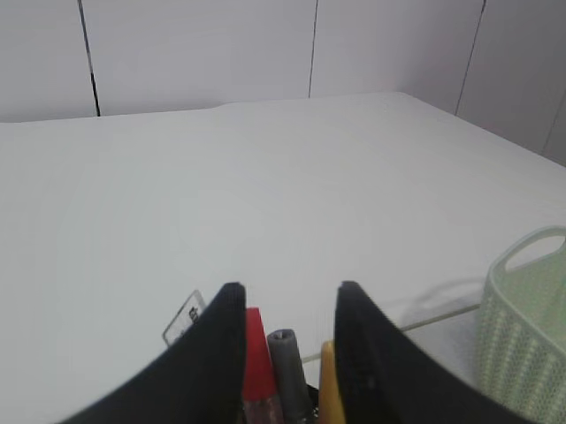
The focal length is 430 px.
To face the red glue pen head-on, the arm should shift in its camera frame down.
The approach-axis offset between the TCP and the red glue pen is three centimetres.
In the photo, the red glue pen is found to the left of the gripper.
